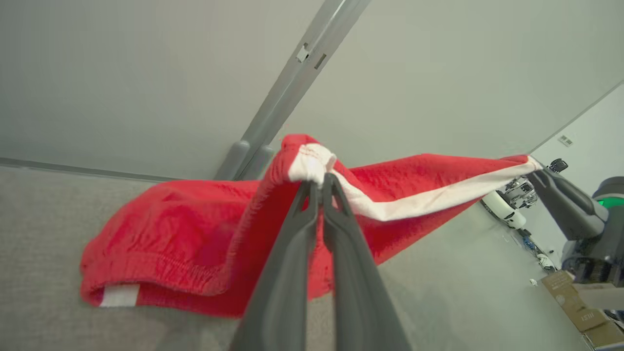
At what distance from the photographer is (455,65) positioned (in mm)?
634

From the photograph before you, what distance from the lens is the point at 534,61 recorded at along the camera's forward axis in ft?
2.396

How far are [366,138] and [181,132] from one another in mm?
504

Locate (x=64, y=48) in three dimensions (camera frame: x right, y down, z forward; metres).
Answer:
(-0.365, -0.175, 0.326)

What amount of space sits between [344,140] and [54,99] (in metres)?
0.629

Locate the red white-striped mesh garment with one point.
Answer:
[195, 234]

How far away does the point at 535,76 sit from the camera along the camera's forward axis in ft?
2.600

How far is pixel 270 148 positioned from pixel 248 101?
0.500ft

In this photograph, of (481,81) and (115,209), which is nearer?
(115,209)

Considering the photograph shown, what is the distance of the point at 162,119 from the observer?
1.522 ft

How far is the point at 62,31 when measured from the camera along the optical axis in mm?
312

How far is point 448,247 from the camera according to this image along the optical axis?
53.8 cm

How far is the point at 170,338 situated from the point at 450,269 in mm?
486

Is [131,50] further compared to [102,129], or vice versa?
[102,129]

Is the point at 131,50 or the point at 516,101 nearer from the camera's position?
the point at 131,50

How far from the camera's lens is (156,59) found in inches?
15.17

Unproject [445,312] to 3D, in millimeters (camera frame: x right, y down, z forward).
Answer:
(197, 215, 343)

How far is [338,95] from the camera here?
1.910 ft
